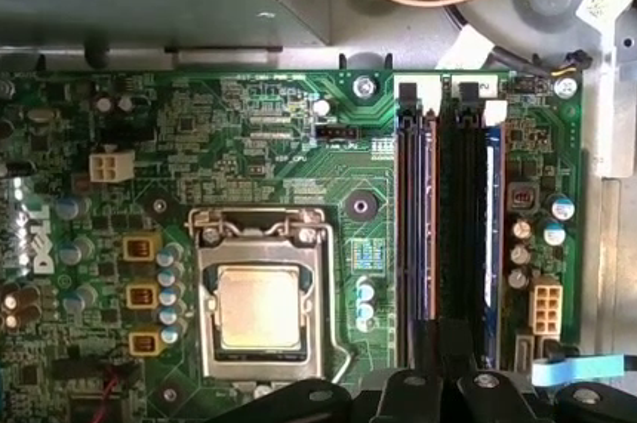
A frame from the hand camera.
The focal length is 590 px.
How wide is the CPU socket located at (265, 258), for grasping purposes?
a: 5.1 cm b: 1.5 cm c: 2.7 cm d: 0.8 cm
a
From where this photo was taken, how far away is the CPU socket located at (265, 258)?
a: 42.2 cm b: 83.0 cm c: 21.5 cm
c
How far apart, point to point, are the CPU socket located at (265, 258) and the motherboard located at (217, 238)?
a: 3.2 cm b: 2.0 cm
b
